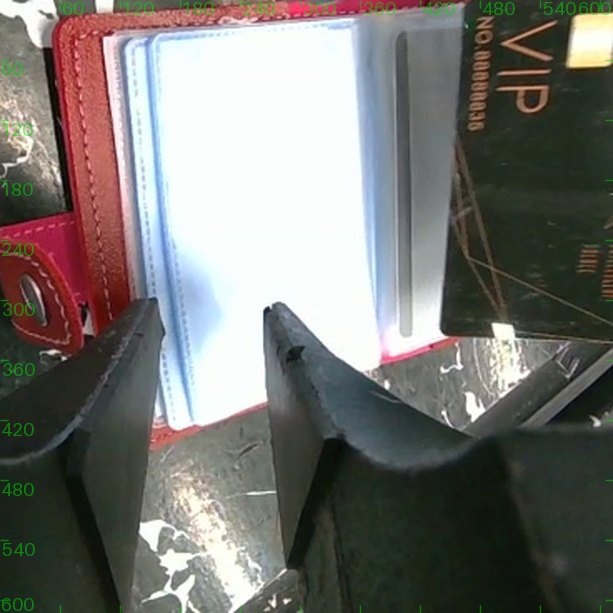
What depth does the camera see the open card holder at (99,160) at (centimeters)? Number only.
13.9
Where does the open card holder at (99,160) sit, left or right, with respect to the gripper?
left
